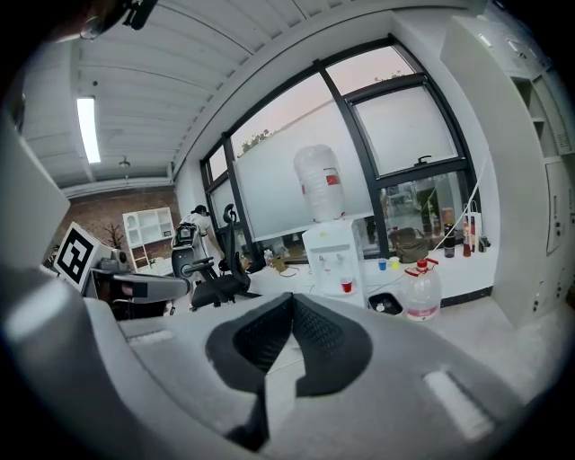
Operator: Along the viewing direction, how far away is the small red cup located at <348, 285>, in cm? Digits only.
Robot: 70.7
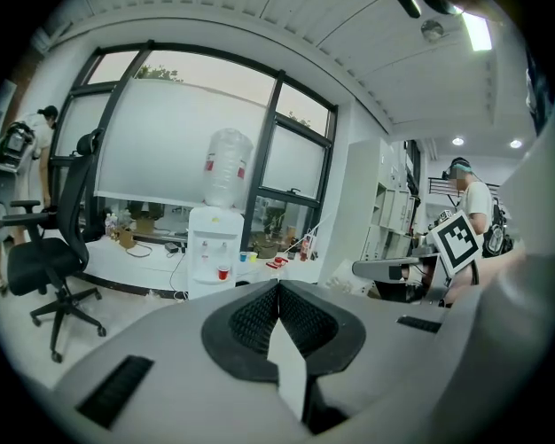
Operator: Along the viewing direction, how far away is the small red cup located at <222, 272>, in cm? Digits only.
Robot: 74.5
